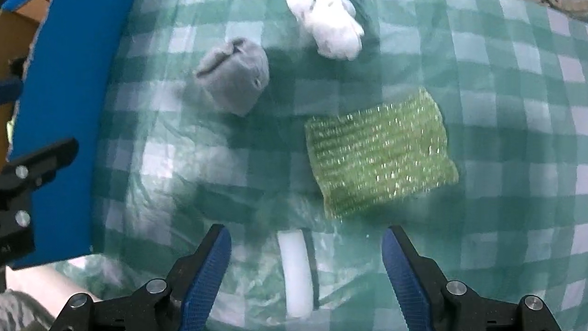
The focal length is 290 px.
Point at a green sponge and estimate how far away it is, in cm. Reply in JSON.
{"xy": [375, 156], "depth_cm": 20.3}
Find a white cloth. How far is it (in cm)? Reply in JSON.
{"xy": [318, 1], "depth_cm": 19.2}
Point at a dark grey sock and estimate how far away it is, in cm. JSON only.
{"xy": [233, 72], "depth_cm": 19.0}
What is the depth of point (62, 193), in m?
0.20
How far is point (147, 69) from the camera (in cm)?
24.9
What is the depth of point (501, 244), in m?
0.19
